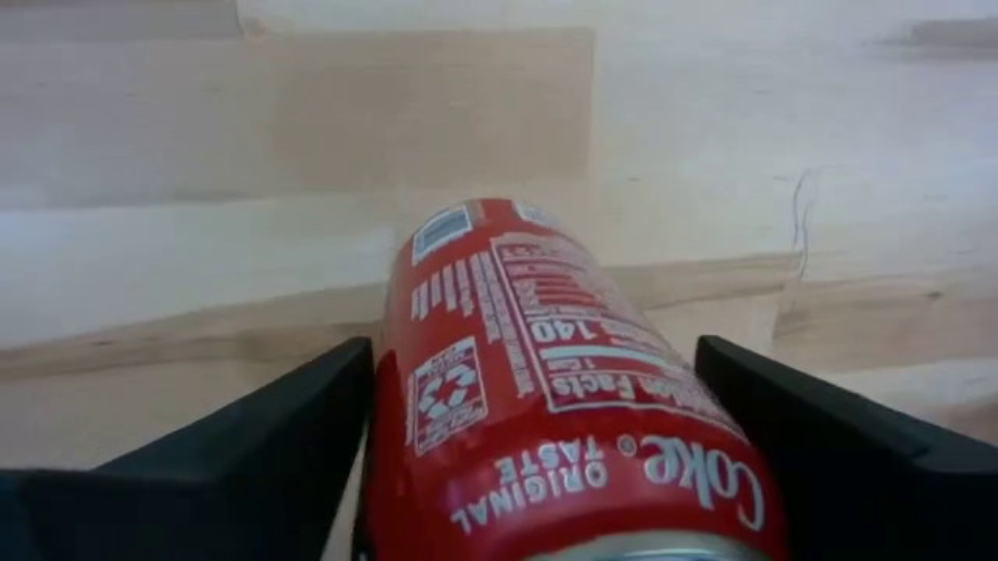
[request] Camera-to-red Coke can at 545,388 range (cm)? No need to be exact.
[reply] About 6 cm.
